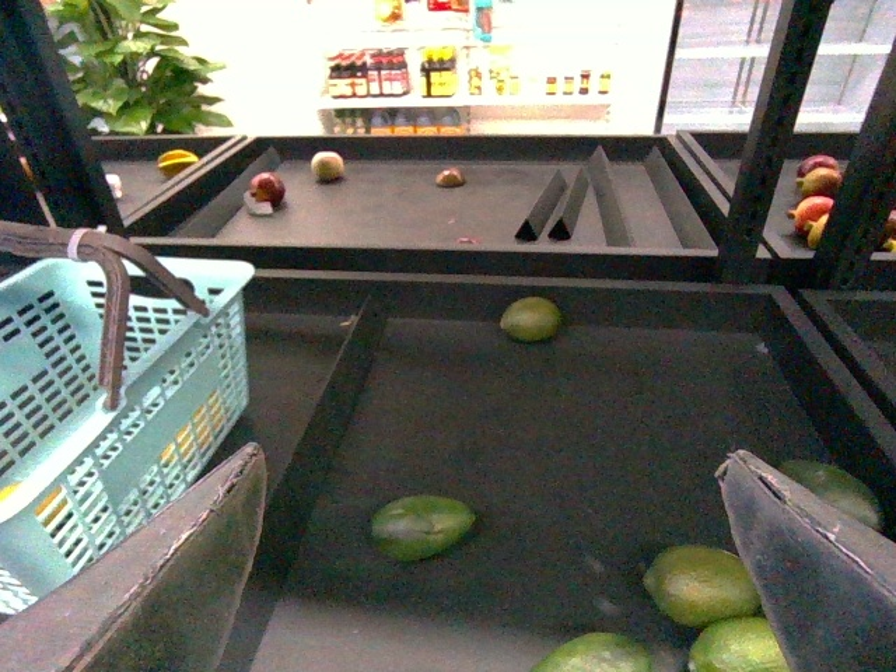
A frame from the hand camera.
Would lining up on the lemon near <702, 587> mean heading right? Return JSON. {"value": true}
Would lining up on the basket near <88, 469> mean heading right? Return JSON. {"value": false}
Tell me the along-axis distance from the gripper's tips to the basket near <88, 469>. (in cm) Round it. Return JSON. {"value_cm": 23}
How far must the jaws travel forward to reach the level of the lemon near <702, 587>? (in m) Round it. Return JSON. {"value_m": 0.20}
